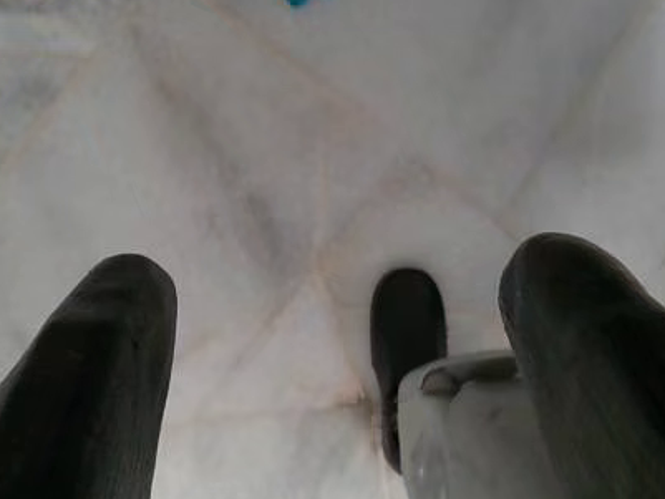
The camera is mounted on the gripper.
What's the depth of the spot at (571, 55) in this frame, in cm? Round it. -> Approx. 64 cm
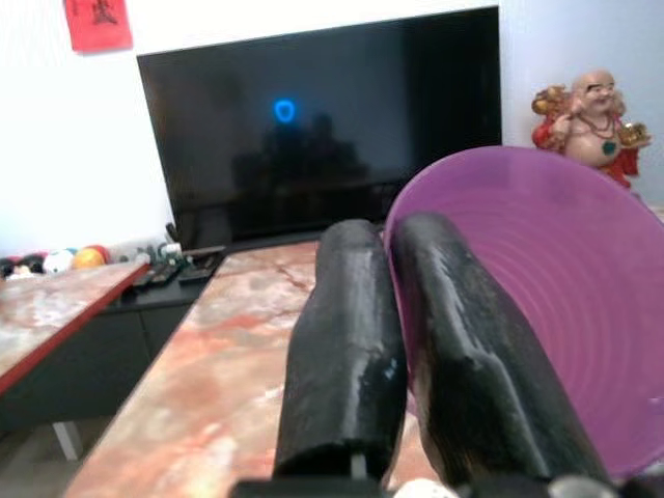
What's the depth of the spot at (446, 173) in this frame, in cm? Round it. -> Approx. 10 cm
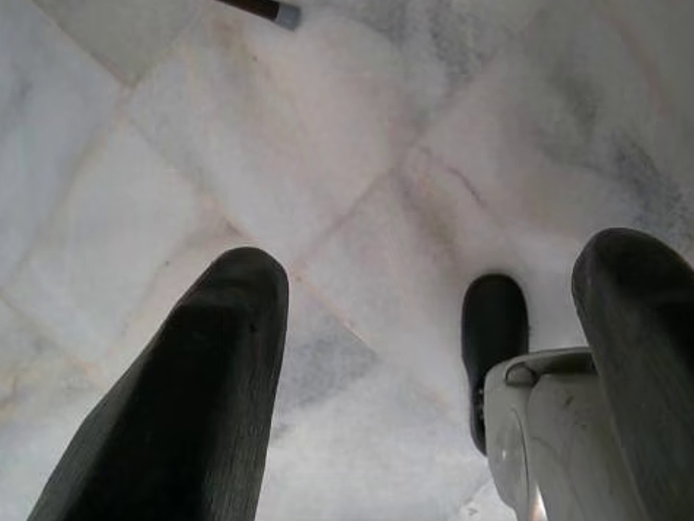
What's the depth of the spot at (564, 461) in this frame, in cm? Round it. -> Approx. 21 cm
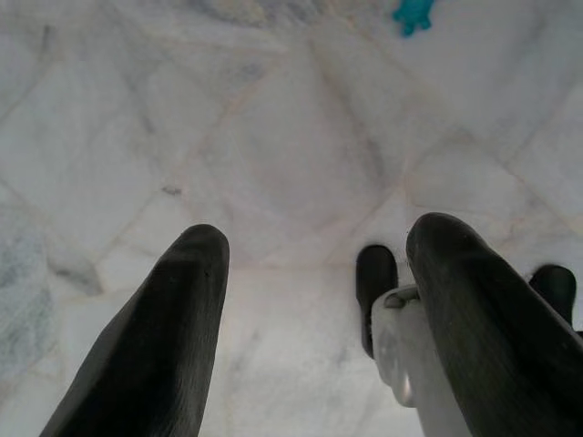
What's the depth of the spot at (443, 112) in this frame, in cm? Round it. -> Approx. 63 cm
